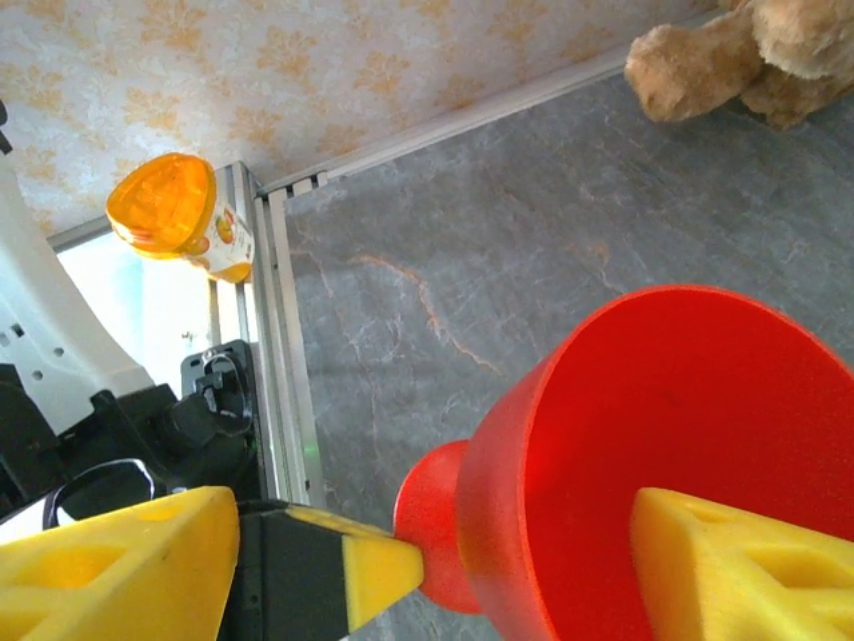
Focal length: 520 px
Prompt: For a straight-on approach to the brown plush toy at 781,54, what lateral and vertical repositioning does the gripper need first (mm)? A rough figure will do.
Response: Right: 210 mm; up: 78 mm

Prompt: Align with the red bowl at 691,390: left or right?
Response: Right

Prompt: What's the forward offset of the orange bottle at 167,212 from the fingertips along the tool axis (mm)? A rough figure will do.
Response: Approximately 356 mm

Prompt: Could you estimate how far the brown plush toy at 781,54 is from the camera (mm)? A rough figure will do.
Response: Approximately 312 mm

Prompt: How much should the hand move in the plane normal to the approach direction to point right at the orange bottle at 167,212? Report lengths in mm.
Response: Left: 221 mm; down: 39 mm

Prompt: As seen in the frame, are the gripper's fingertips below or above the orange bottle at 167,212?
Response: Below

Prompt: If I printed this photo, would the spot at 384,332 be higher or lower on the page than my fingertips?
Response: Higher

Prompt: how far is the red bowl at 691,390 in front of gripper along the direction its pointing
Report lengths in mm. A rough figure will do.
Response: Approximately 41 mm

